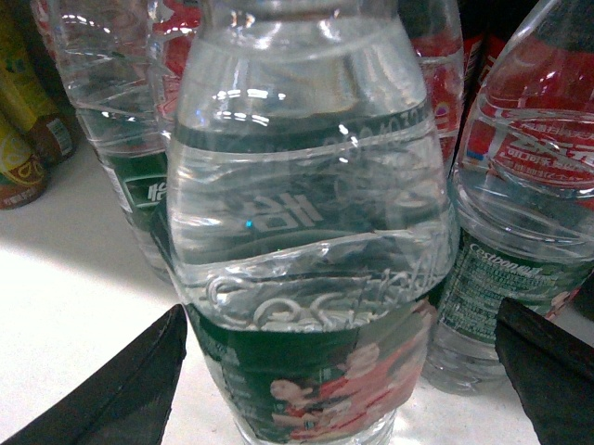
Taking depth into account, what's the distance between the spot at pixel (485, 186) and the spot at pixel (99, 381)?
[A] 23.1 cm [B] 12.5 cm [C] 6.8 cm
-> B
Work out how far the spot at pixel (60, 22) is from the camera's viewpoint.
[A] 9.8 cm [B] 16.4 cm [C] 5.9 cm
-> B
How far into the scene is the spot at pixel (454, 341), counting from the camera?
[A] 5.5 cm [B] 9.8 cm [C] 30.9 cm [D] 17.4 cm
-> D
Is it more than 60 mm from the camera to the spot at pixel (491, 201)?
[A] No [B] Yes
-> B
